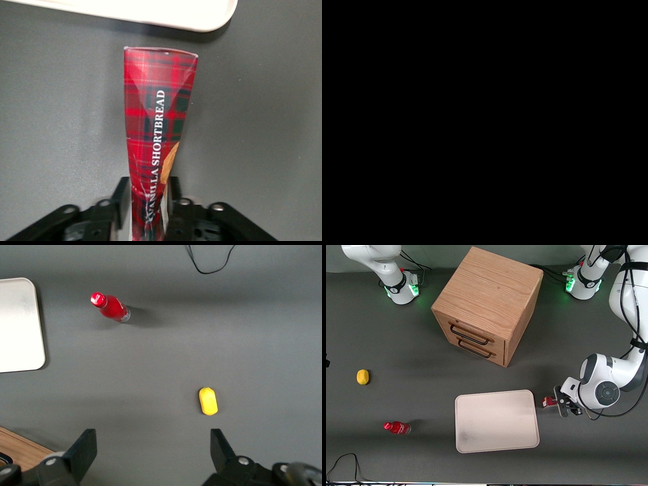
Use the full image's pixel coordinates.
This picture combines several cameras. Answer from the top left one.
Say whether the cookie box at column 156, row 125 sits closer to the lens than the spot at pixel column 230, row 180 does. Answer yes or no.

Yes

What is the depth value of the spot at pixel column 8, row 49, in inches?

Roughly 7.1 inches.

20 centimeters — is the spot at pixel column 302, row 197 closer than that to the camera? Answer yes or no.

No

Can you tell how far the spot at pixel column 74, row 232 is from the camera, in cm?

10.3 centimeters or so.

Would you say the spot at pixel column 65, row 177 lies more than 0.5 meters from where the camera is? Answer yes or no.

No

